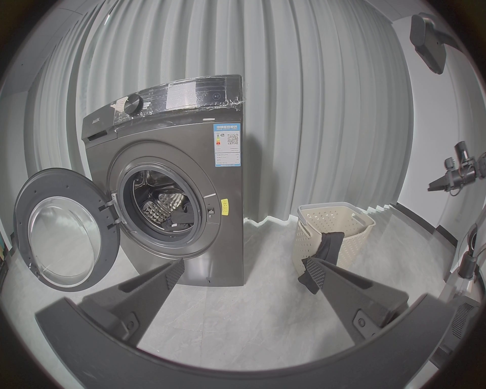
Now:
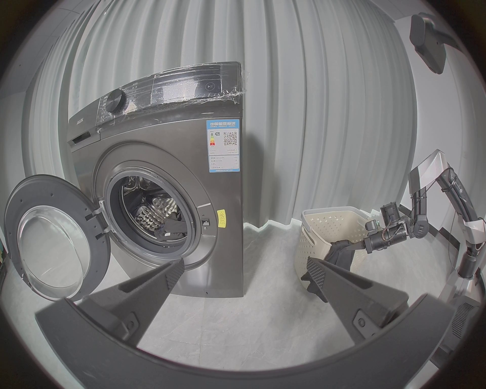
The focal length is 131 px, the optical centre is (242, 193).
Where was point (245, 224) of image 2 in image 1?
[245, 219]
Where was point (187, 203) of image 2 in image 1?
[195, 193]
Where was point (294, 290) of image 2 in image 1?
[291, 280]
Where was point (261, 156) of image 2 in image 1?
[260, 155]
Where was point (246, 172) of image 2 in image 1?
[246, 170]
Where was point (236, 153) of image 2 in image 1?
[238, 151]
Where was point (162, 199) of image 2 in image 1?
[168, 194]
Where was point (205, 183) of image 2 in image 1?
[211, 176]
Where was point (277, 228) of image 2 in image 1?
[275, 224]
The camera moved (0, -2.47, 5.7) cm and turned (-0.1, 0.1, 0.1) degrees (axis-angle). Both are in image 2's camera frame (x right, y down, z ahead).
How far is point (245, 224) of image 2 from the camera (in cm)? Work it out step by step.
Same point in image 1: (245, 219)
Lens distortion: small
Without the rotation = (245, 219) rotated by (0.1, -0.1, -0.1) degrees = (245, 219)
Disparity in y = 219 − 224 = -5 px, too small to triangulate
Depth ≈ 104.8 cm
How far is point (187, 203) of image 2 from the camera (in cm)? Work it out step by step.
Same point in image 1: (195, 193)
Lens distortion: small
Without the rotation = (195, 193) rotated by (0.1, -0.1, -0.1) degrees = (195, 193)
Disparity in y = 193 − 203 = -10 px
Pixels from centre = 193 − 193 = 0 px
Depth = (focal length × move down − pixels from centre × move ahead) ÷ disparity = (131 × (-2.47) − 0 × 5.7) ÷ (-10) = (-323.57 − 0) ÷ (-10) = -323.57 ÷ (-10) = 32.4 cm
